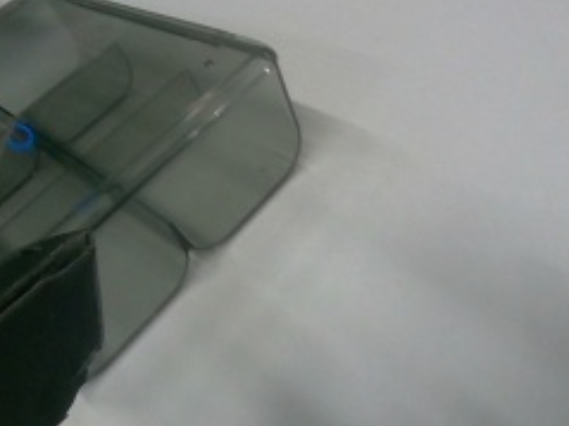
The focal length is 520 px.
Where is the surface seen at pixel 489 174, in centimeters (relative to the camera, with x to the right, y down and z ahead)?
(6.8, -1.3, 17.1)

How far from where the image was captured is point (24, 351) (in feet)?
0.22

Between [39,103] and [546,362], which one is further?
[39,103]

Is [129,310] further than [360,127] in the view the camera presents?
No

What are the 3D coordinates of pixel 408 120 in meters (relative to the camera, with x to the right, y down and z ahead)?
(0.048, -0.036, 0.199)

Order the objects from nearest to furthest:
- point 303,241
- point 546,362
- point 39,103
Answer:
1. point 546,362
2. point 303,241
3. point 39,103

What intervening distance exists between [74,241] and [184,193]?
0.08 m

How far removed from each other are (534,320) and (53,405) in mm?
118

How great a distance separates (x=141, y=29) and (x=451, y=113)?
133mm

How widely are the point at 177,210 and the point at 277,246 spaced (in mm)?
37

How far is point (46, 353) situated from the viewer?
0.236 feet

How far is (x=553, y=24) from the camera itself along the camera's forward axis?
0.21 m

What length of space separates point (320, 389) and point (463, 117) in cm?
11.2

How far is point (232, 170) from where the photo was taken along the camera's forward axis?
0.18 metres

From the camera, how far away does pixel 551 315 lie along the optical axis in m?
0.14

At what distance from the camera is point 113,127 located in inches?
10.04

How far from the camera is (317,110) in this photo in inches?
8.64

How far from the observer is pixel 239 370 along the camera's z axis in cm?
15.5

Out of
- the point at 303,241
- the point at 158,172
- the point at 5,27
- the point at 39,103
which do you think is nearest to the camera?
the point at 158,172

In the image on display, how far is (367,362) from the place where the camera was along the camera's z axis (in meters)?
0.14

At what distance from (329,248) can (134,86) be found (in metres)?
0.15

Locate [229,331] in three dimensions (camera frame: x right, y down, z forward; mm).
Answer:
(-17, 38, 164)
